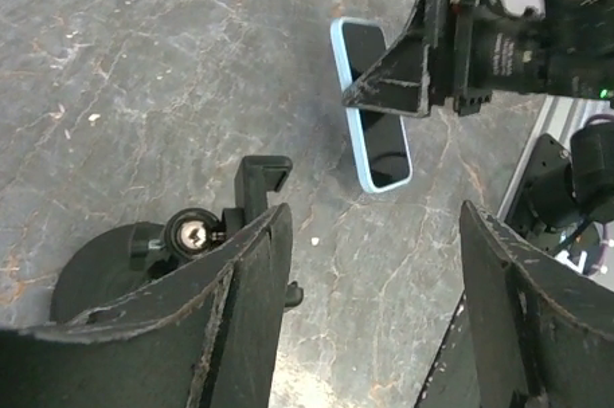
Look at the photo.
From the end effector fingertips to the phone it is 12.5 inches.
